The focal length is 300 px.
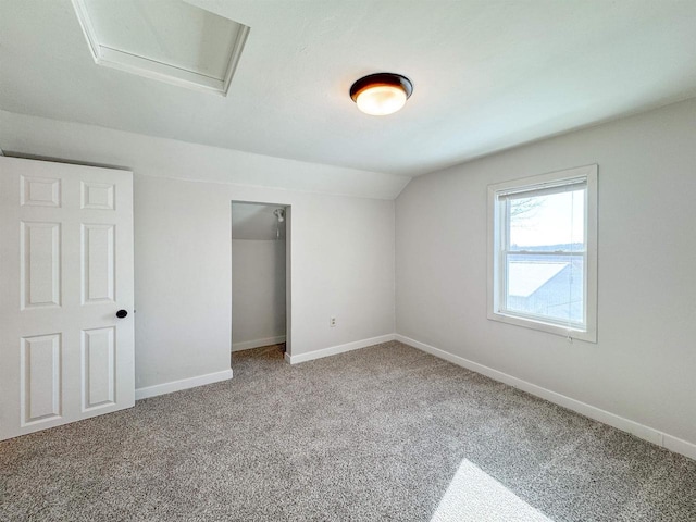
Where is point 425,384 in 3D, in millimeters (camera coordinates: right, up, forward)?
(763, -1211, 2902)

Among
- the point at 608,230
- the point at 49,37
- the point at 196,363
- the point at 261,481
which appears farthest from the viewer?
the point at 196,363

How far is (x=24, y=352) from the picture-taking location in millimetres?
2119

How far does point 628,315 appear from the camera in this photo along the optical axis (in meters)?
2.12

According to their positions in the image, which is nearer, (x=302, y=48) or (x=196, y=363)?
(x=302, y=48)

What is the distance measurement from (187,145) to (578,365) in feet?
12.2

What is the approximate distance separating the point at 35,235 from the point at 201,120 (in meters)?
1.47

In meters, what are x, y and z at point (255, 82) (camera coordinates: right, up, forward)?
(-0.51, 0.97, 1.61)

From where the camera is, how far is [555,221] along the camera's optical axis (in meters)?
2.56

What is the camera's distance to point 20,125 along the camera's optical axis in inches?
80.0

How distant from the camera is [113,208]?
2.39 metres

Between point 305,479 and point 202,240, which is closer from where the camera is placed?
point 305,479

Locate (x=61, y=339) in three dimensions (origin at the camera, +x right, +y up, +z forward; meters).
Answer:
(-2.15, -0.59, 2.22)

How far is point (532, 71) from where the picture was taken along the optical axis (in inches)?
60.0

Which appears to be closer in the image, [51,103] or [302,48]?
[302,48]

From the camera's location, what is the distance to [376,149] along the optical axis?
8.96ft

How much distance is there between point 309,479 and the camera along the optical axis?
1708mm

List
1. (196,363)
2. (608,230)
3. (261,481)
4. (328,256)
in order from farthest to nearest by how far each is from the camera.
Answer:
(328,256) > (196,363) > (608,230) > (261,481)

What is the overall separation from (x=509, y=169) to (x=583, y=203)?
2.29 feet

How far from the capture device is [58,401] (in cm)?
222

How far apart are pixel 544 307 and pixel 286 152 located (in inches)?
109

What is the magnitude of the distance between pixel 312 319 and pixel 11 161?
2.84 m

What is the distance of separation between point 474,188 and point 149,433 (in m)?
3.56
